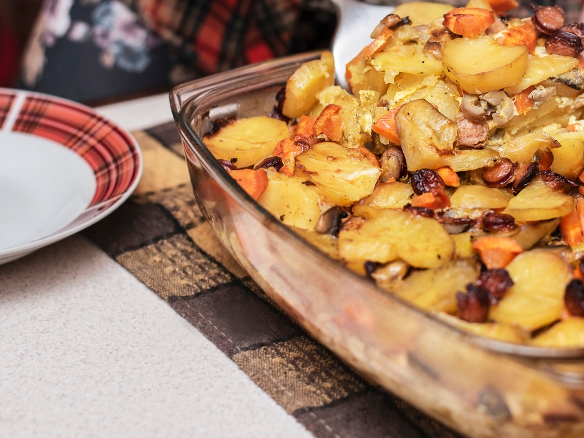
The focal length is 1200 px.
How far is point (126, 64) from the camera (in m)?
1.152
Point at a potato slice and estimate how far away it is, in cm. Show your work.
Location: (397, 239)
Edge pixels: (339, 237), (452, 243)
Size in the image = √((452 − 339)² + (243 − 237)²) = 113 px
Actual size ≈ 6.7 cm
Distance from the camera = focal length × actual size / size in the image = 1200 × 6.7 / 113 = 71.2 cm
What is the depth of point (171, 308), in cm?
76.4
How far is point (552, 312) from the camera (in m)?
0.672
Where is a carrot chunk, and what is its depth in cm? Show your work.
Location: (468, 20)
Edge pixels: (444, 22), (493, 19)
Size in the image = √((493 − 444)² + (22 − 19)²) = 49 px
Actual size ≈ 3.3 cm
Distance from the camera = focal length × actual size / size in the image = 1200 × 3.3 / 49 = 80.8 cm
